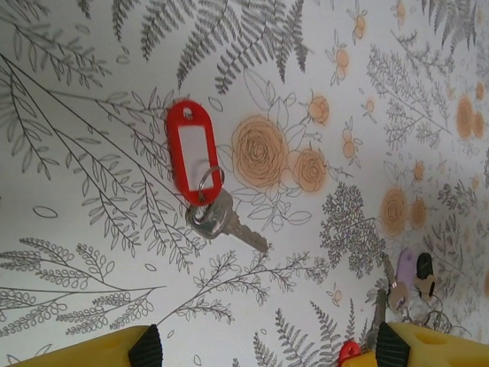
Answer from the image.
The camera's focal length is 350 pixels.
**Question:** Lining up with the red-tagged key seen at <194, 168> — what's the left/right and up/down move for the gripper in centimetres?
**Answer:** 3.4 to the left and 2.0 up

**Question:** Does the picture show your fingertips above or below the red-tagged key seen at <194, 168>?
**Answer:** below

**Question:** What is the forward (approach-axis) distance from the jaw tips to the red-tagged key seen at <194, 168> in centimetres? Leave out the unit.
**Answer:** 8.5

